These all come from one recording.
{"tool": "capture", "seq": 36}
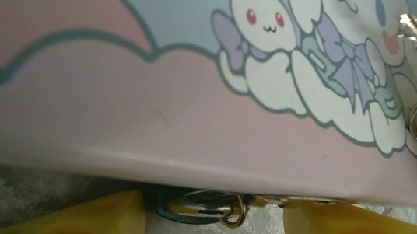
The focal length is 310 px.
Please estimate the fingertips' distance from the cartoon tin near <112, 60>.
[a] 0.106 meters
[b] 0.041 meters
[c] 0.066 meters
[c] 0.066 meters
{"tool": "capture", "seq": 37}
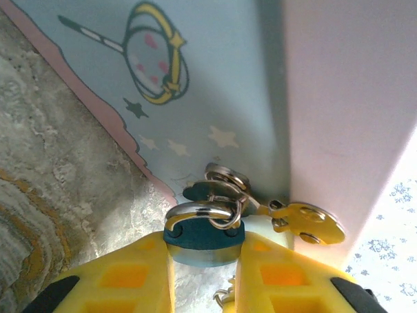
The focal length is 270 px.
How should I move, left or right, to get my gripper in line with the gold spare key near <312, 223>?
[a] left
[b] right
[b] right
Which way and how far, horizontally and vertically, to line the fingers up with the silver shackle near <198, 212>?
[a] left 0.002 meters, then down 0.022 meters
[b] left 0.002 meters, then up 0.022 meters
[b] left 0.002 meters, then up 0.022 meters
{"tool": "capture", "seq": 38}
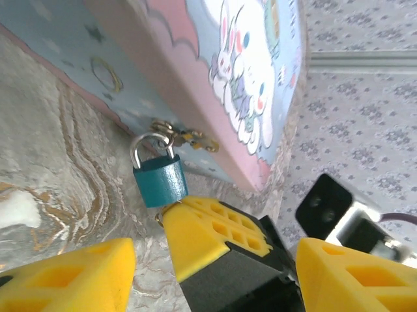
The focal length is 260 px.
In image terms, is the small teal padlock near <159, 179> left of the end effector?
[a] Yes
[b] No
[a] Yes
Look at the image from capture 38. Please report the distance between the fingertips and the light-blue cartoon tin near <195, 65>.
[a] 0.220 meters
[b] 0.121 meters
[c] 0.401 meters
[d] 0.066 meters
[d] 0.066 meters
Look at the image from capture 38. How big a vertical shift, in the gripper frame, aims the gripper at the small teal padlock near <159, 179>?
up 0.005 meters
